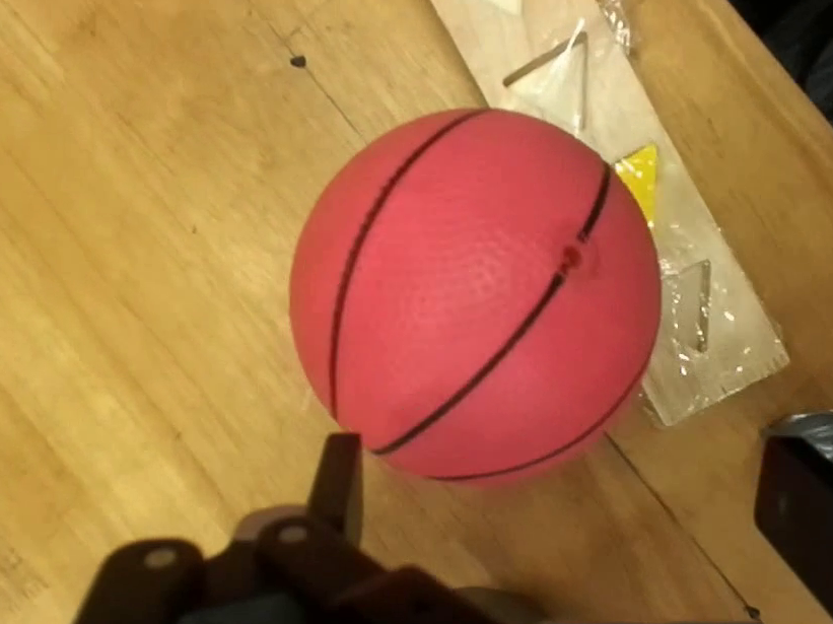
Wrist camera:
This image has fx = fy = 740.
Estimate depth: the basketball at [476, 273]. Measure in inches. 7.5
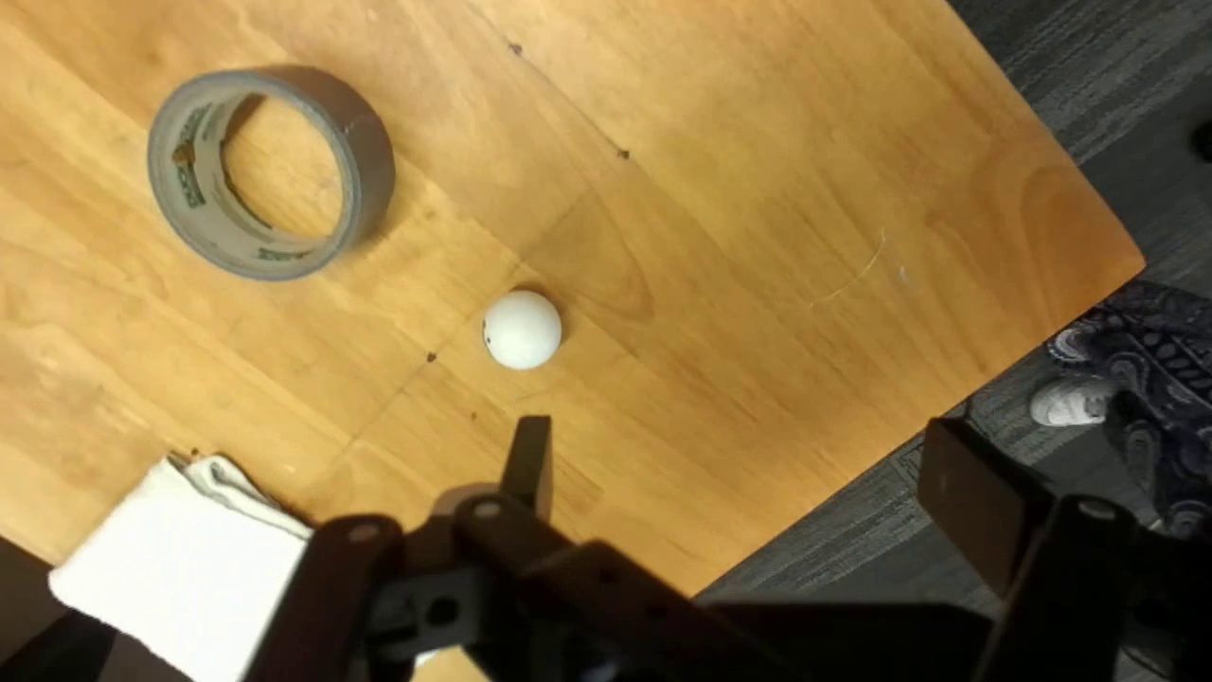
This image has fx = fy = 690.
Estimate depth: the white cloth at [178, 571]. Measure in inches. 17.5
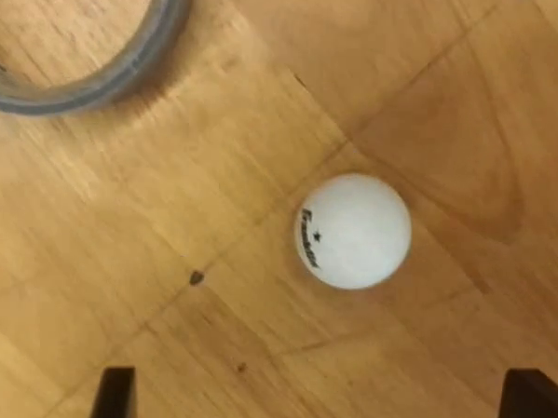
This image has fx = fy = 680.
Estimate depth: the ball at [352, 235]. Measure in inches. 9.0
